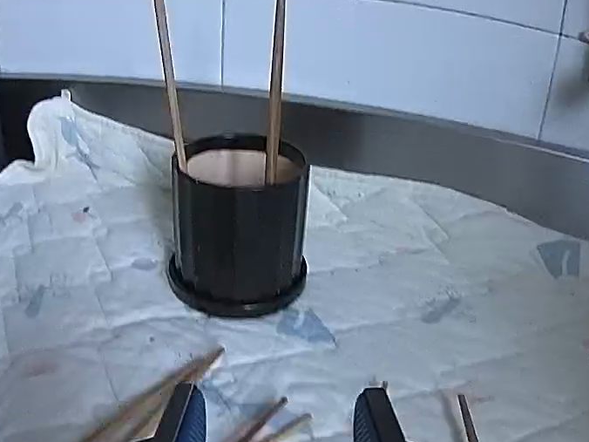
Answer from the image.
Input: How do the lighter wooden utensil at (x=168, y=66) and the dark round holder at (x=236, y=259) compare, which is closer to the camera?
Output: the lighter wooden utensil
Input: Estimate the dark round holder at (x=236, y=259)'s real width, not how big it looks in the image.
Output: 3.8 in
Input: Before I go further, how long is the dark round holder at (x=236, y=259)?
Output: 5.9 in
